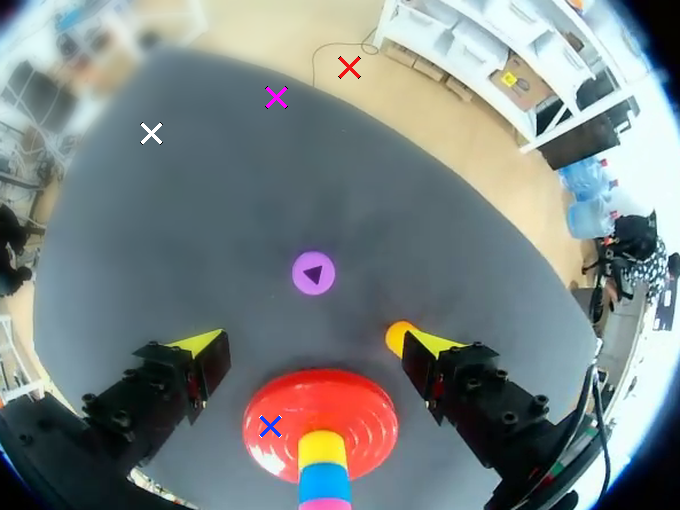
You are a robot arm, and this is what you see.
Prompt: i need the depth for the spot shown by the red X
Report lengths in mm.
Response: 1005 millimeters.

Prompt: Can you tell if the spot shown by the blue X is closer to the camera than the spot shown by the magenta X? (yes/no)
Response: Yes.

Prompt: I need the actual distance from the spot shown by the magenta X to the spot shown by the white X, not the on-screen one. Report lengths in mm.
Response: 165 millimeters.

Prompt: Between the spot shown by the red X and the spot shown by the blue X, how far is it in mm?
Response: 1432 millimeters.

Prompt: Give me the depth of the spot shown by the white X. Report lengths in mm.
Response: 204 millimeters.

